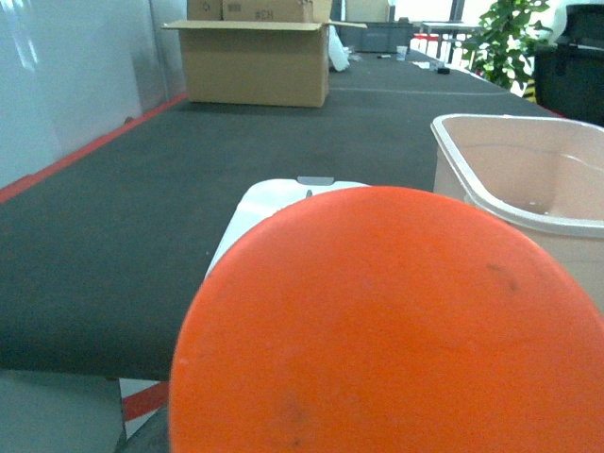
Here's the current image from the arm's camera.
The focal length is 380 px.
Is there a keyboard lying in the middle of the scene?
No, there is no keyboard in view.
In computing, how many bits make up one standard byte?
Eight bits
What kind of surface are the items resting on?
A long, dark grey surface
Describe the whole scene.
A large, rounded orange object fills the lower part of the view, partly covering a flat white item on a long dark surface. A pale open bin stands on the right, and a cardboard box sits farther back. Green leaves and bright windows are visible in the background.
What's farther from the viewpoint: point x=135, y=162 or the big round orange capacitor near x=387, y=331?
Point x=135, y=162.
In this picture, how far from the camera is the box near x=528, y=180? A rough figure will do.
23 inches.
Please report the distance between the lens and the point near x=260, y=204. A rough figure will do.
24 inches.
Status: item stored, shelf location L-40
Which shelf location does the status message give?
L-40
